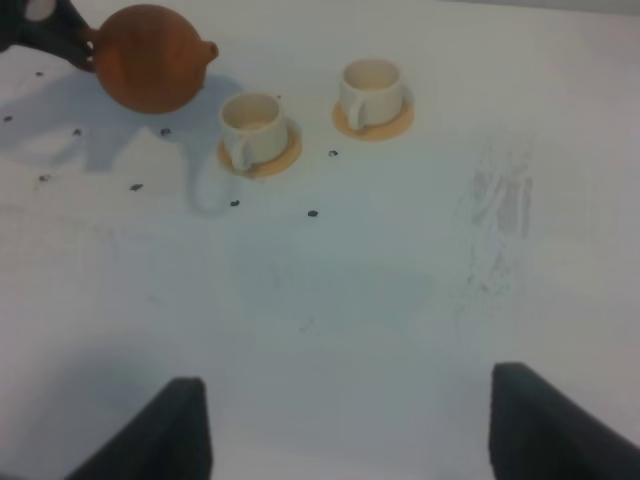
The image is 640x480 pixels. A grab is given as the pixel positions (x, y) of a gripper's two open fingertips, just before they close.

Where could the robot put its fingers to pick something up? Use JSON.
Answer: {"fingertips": [[331, 103], [411, 100]]}

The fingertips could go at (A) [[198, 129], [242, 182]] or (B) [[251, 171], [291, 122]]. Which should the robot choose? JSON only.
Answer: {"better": "B", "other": "slips"}

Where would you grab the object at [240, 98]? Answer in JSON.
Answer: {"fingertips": [[212, 145], [299, 129]]}

